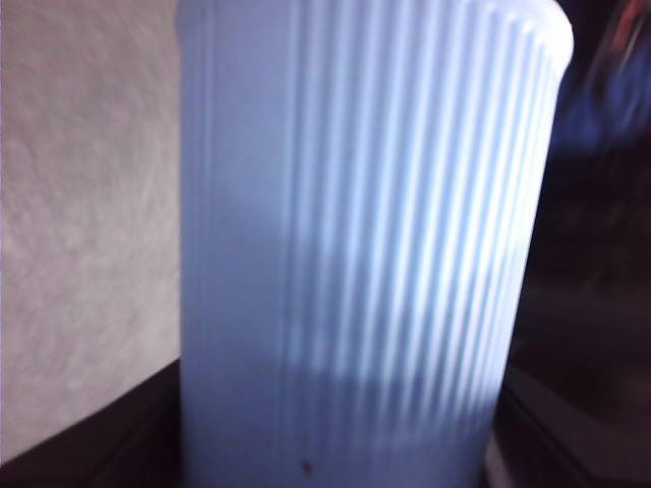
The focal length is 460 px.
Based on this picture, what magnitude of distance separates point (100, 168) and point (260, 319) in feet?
0.761

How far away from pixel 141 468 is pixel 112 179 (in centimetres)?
21.6

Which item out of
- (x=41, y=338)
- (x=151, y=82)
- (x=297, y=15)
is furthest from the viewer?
(x=151, y=82)

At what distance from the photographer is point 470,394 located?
7.6 cm

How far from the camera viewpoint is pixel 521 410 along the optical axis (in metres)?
0.091

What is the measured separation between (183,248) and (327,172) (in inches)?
1.16

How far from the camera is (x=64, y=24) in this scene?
24.0 centimetres

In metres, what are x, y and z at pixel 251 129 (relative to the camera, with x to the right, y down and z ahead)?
(-0.012, -0.015, 0.062)

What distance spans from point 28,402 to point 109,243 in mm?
88

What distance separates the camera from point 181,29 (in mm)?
68

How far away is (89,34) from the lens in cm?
25.3

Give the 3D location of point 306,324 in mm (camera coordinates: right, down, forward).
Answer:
(-4, 11, 65)

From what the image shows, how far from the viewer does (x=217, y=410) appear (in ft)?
0.245

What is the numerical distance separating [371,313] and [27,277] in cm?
21.9

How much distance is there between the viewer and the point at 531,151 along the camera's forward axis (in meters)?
0.070

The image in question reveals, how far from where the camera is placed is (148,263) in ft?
0.935

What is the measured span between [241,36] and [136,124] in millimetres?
249

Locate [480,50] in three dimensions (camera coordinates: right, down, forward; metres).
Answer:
(0.018, -0.025, 0.060)

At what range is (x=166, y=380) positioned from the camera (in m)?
0.102

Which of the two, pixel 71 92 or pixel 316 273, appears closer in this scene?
pixel 316 273

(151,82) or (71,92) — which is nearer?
(71,92)

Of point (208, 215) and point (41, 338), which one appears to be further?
point (41, 338)

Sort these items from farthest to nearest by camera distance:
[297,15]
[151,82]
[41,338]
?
[151,82], [41,338], [297,15]
